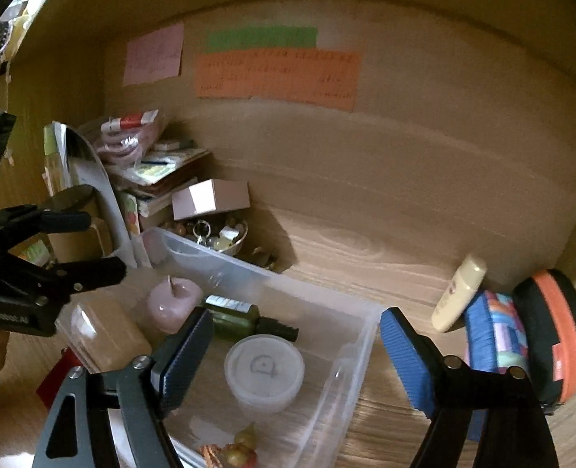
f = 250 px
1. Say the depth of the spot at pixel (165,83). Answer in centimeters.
roughly 28.8 centimeters
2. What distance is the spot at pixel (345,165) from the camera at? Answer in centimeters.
roughly 26.0 centimeters
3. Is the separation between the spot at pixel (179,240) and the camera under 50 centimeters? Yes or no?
yes
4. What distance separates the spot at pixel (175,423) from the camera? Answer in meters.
roughly 0.149 meters
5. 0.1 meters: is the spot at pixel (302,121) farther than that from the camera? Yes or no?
yes
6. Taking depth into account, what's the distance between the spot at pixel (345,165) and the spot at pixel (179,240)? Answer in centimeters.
roughly 19.4 centimeters
